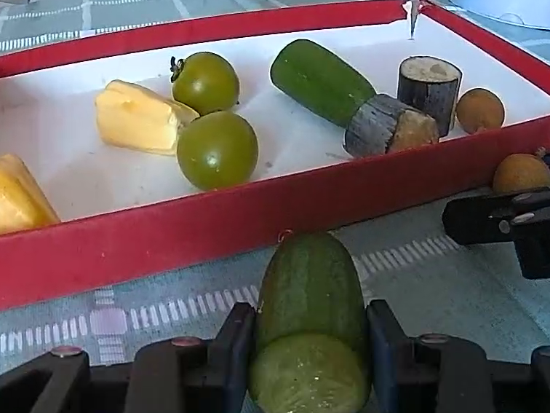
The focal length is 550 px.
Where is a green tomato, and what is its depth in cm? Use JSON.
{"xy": [216, 144], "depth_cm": 22.0}
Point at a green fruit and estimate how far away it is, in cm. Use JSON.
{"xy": [204, 79], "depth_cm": 27.5}
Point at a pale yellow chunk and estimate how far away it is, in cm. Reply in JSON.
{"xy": [135, 118], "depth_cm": 24.9}
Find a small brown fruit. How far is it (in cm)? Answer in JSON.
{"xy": [479, 108], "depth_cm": 28.1}
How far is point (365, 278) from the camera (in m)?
0.203
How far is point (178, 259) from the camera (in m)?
0.194
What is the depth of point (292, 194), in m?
0.197
